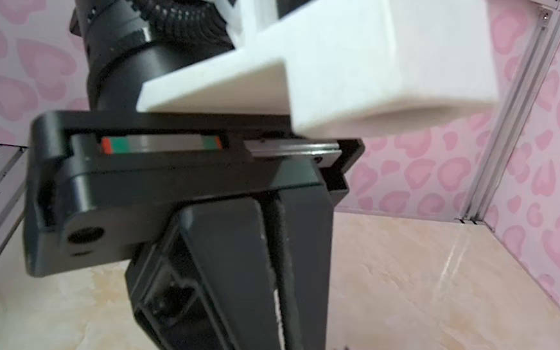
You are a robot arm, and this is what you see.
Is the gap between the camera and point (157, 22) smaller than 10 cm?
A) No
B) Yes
A) No
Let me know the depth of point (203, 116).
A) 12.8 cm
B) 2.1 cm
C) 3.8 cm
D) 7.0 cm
A) 12.8 cm
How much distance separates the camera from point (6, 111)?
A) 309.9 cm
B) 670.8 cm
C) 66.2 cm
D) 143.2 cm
C) 66.2 cm
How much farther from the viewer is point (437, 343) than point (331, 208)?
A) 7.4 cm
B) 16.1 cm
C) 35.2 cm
C) 35.2 cm
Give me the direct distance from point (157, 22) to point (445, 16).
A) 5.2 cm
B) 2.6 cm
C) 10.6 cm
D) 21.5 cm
C) 10.6 cm
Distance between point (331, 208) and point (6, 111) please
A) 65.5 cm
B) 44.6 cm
A) 65.5 cm
